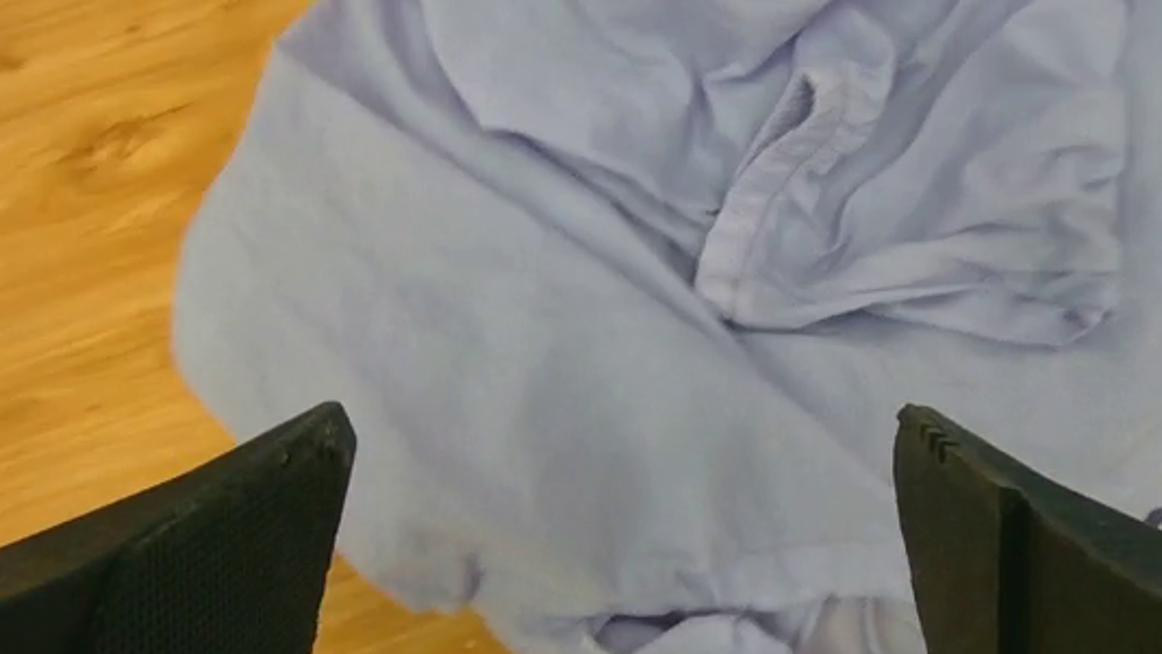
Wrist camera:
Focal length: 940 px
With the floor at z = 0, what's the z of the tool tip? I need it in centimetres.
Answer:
around 17.8 centimeters
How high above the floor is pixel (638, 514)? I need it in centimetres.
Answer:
around 5.3 centimeters
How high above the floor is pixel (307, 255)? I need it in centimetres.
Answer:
around 7.6 centimeters
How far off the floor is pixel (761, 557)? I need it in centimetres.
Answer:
around 3.2 centimeters
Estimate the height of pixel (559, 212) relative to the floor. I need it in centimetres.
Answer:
around 6.0 centimeters
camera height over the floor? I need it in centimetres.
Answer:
around 32.4 centimeters
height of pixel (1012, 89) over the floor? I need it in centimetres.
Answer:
around 7.3 centimeters
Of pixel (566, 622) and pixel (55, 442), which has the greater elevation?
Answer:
pixel (566, 622)
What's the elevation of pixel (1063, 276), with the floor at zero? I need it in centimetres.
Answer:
around 5.2 centimeters
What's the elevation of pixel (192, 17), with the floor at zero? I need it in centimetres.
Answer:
around 0.0 centimeters
